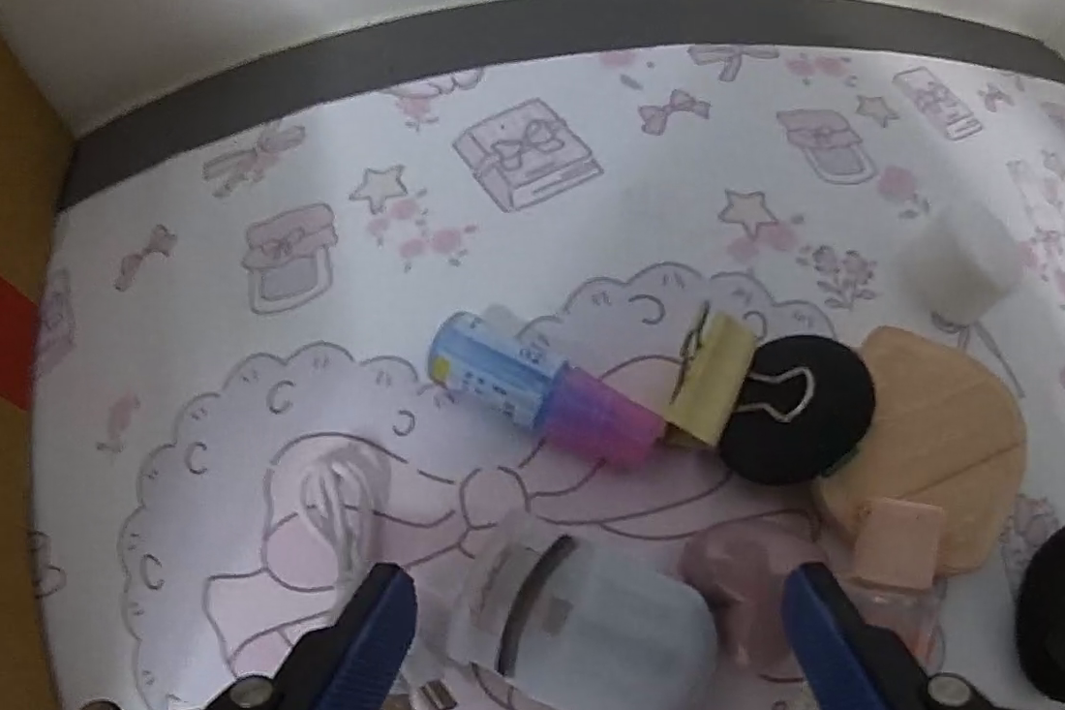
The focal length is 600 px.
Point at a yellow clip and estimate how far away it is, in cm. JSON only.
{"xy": [718, 346], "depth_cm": 14.1}
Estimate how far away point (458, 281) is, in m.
0.16
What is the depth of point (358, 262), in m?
0.16
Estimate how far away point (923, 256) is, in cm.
16.8
